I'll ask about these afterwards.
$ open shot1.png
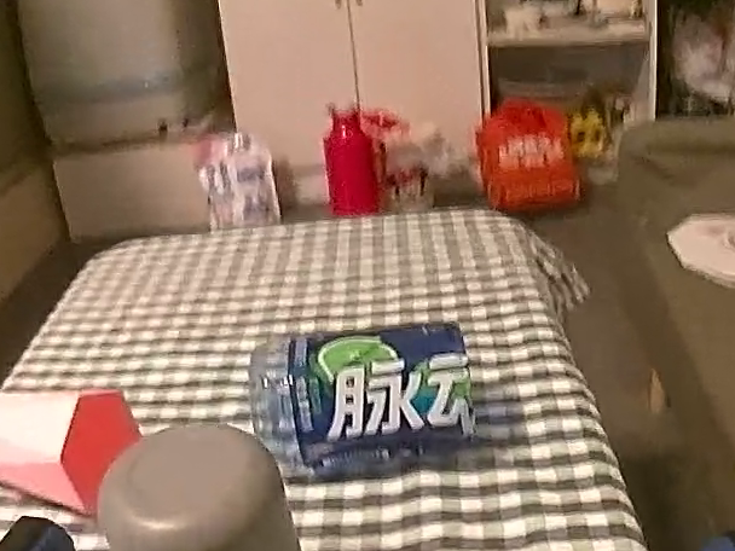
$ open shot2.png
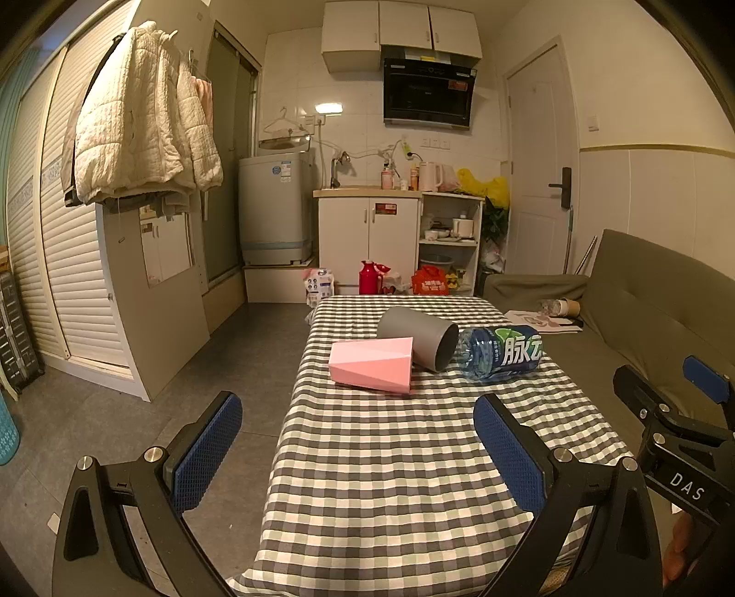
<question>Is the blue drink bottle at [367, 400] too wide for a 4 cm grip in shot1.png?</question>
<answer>Yes.</answer>
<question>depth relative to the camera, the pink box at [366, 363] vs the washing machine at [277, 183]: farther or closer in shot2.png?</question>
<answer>closer</answer>
